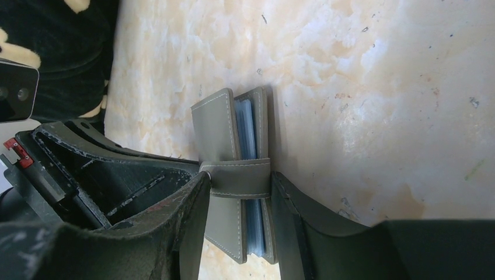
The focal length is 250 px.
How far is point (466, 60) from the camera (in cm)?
8.0
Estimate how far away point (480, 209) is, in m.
0.08
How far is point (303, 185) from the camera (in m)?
0.14
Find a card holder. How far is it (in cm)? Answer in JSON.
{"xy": [239, 176], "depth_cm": 13.9}
